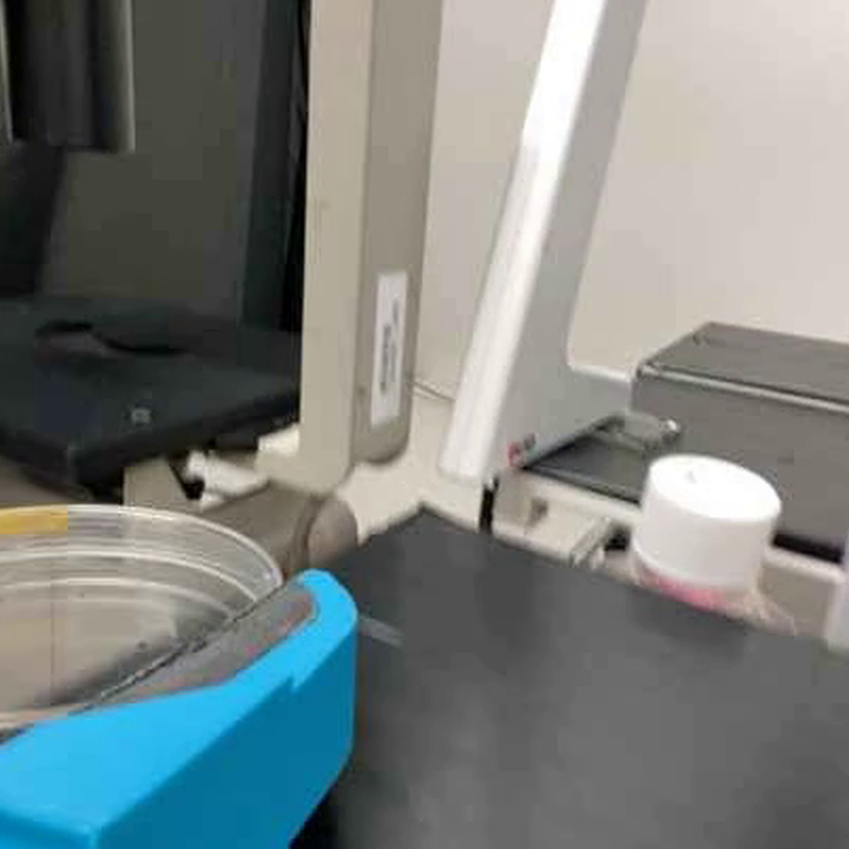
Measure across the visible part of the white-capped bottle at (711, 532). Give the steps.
Real size ≈ 3.8 cm
Endpoints: (637, 516), (769, 546)
Size in the image = √((769 - 637)² + (546 - 516)²) = 135 px
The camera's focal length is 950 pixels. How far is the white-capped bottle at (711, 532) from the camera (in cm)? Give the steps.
Depth = focal length × real size / size in the image = 950 × 3.8 / 135 = 26.7 cm
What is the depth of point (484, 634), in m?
0.237
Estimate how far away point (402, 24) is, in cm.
28.0
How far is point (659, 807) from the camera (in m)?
0.181
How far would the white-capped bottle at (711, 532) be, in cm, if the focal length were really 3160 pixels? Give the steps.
Depth = focal length × real size / size in the image = 3160 × 3.8 / 135 = 88.9 cm
